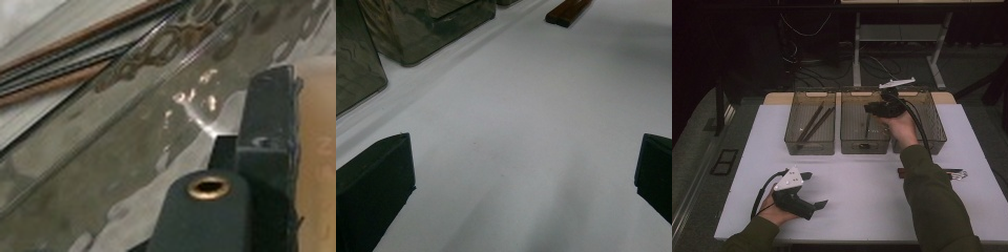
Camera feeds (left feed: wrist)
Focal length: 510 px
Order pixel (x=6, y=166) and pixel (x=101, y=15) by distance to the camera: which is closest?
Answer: pixel (x=6, y=166)
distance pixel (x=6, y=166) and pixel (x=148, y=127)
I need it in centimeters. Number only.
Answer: 5.7
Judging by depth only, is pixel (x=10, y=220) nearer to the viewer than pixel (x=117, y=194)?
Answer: yep
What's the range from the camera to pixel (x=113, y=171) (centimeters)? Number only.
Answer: 22.4
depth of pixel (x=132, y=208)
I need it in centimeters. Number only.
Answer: 24.6
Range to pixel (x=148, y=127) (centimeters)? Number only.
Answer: 22.4
